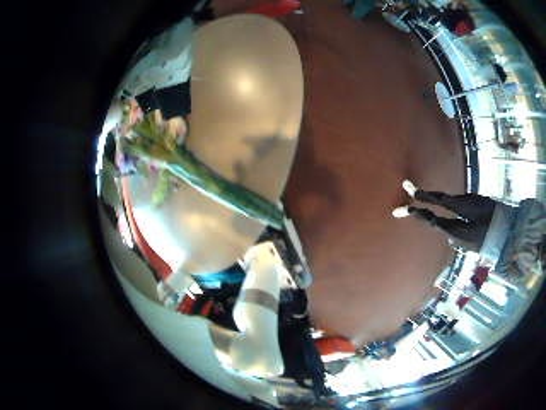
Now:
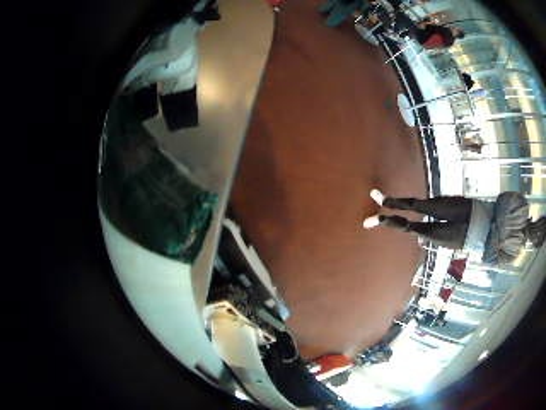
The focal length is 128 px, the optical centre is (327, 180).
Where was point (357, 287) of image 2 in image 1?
[378, 274]
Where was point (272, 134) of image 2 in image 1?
[311, 126]
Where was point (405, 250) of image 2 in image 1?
[432, 247]
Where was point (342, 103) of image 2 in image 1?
[376, 94]
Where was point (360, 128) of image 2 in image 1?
[395, 119]
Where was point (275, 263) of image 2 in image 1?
[308, 236]
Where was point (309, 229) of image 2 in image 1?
[341, 211]
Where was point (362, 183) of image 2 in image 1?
[395, 173]
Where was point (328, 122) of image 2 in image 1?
[362, 113]
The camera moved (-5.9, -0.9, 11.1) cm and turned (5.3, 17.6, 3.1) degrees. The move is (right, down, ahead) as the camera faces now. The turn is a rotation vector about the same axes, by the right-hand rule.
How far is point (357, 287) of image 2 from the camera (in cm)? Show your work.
Same point in image 1: (378, 274)
Lens distortion: too large to triangulate
Estimated depth ≈ 121.3 cm
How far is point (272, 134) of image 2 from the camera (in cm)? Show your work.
Same point in image 1: (311, 126)
Lens distortion: too large to triangulate
Estimated depth ≈ 81.2 cm
